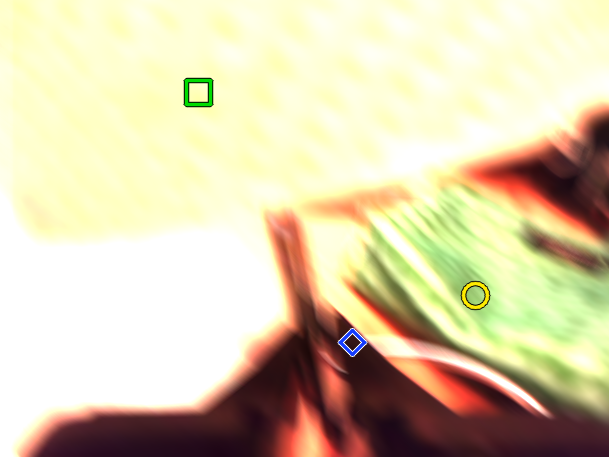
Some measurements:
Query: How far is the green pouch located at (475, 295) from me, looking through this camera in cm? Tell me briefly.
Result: That's 25.3 centimetres.
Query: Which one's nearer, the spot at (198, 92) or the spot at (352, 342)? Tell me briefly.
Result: Looks like the spot at (198, 92).
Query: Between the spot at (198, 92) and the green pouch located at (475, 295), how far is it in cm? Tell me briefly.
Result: The distance is about 23.1 centimetres.
